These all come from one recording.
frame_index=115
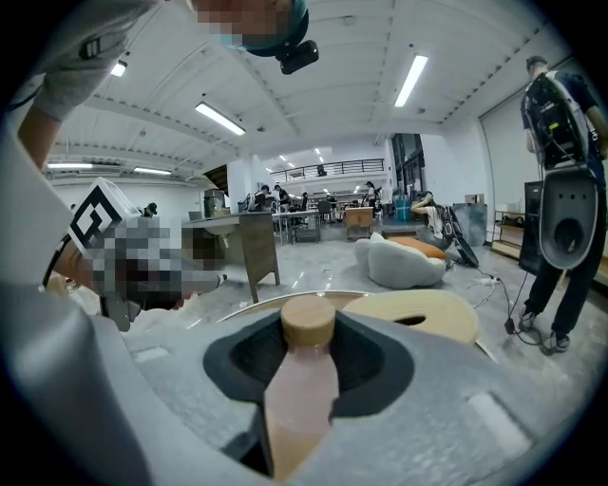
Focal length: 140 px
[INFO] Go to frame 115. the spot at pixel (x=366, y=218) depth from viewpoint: 3.06 metres.
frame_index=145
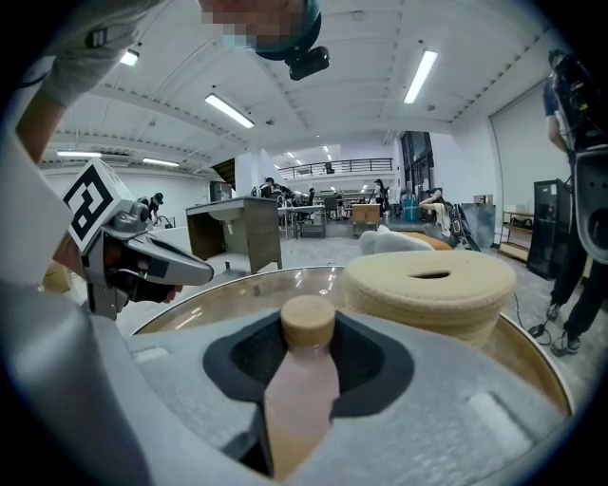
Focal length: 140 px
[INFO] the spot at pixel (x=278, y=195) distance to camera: 3.82 metres.
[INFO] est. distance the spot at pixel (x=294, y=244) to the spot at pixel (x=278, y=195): 1.62 metres.
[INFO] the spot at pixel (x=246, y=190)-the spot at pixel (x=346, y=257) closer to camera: The spot at pixel (x=346, y=257).
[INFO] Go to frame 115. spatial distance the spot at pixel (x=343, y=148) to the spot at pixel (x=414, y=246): 6.44 metres.
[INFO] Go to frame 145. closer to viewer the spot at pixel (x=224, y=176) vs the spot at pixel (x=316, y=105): The spot at pixel (x=316, y=105).
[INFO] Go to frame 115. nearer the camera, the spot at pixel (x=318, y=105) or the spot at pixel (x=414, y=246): The spot at pixel (x=414, y=246).
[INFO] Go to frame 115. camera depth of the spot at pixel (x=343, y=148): 5.96 metres.
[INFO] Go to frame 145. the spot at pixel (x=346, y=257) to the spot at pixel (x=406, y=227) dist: 2.18 metres.
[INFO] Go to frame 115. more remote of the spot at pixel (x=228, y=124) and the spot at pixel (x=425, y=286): The spot at pixel (x=228, y=124).
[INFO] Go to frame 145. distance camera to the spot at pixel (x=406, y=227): 3.06 metres.
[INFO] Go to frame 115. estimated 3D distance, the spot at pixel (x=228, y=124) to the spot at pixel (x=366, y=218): 3.47 metres.
